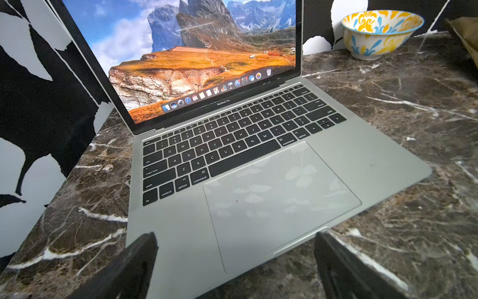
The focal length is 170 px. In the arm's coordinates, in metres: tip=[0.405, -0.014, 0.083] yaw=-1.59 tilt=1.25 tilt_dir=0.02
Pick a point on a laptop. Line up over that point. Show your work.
Laptop: at (258, 163)
Going straight down, the gripper lands at: (245, 267)
Gap right in the image ≈ 0.020 m
Gap up in the image ≈ 0.100 m
Image right, in the arm's axes = (cos(yaw), sin(yaw)) = (cos(-1.59), sin(-1.59)) = (-0.019, -1.000)
Image up, in the arm's axes = (-sin(yaw), cos(yaw)) = (1.000, -0.019)
Move = gap right · image right + gap up · image up = 0.020 · (-0.019, -1.000) + 0.100 · (1.000, -0.019) = (0.100, -0.022) m
New position = tip + move = (0.405, -0.014) + (0.100, -0.022) = (0.505, -0.036) m
Length of the move = √(0.100² + (-0.022)²) = 0.102 m
Lined up to begin with (within 0.02 m)? 0.102 ≥ 0.02, so no
